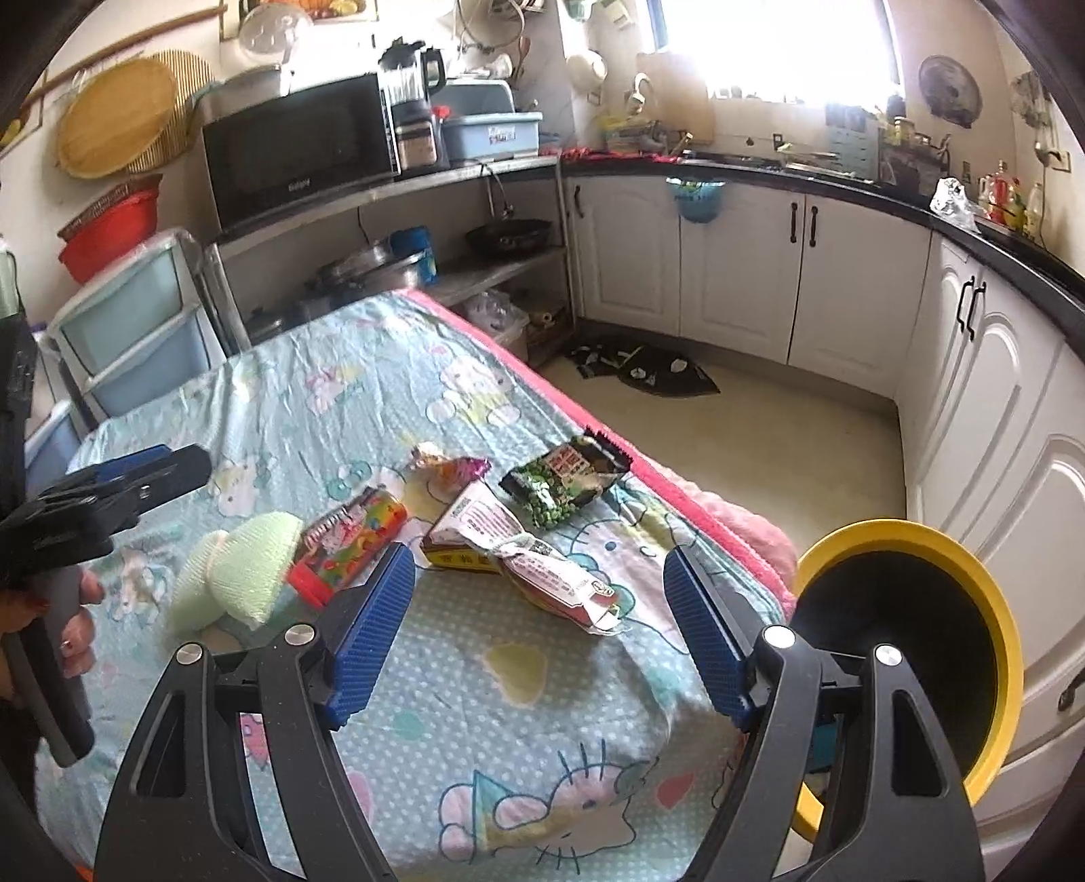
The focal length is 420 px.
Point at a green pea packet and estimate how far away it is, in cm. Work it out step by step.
Pixel: (563, 479)
Edge pixels: (522, 506), (610, 442)
Size in the image = sqrt((610 - 522)^2 + (506 - 442)^2) = 109 px
Real size ≈ 7.3 cm
Distance = focal length * real size / size in the image = 420 * 7.3 / 109 = 28.1 cm
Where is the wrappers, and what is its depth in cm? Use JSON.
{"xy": [516, 537], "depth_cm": 23.0}
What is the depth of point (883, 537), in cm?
25.2
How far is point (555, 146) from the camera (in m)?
1.304
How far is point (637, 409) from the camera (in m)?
1.295
